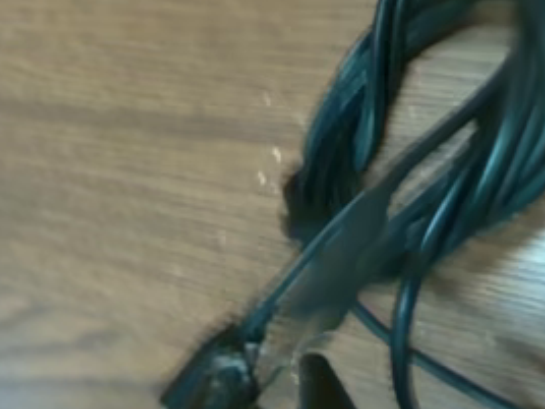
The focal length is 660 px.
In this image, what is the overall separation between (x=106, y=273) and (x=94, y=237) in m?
0.017

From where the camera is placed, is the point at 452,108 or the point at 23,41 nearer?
the point at 452,108

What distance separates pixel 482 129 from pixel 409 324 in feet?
0.218

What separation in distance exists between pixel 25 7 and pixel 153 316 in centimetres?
17.4

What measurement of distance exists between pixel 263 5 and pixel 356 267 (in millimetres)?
112

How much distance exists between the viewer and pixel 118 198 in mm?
285

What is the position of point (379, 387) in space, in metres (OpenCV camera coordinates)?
(0.035, 0.060, 0.223)

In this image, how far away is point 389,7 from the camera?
0.704ft

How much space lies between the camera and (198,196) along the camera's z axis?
0.265m

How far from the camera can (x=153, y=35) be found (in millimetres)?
285

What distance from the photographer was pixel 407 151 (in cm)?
22.2

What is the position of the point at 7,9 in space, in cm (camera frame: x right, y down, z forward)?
(-13.7, -10.1, 33.6)

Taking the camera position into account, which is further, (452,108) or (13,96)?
(13,96)

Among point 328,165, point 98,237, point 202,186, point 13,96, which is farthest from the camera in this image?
point 13,96

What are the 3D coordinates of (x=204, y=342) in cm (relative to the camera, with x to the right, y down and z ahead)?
(-2.6, 5.2, 25.7)

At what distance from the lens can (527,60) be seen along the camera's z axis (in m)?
0.189

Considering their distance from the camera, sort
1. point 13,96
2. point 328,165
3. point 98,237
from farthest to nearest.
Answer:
point 13,96 → point 98,237 → point 328,165

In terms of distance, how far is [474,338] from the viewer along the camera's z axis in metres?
0.209

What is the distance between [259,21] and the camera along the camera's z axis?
0.259 metres

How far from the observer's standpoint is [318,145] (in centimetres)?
23.1

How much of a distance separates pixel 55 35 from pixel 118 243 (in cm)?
11.1

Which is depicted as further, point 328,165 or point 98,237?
point 98,237

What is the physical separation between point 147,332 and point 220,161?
0.074 meters
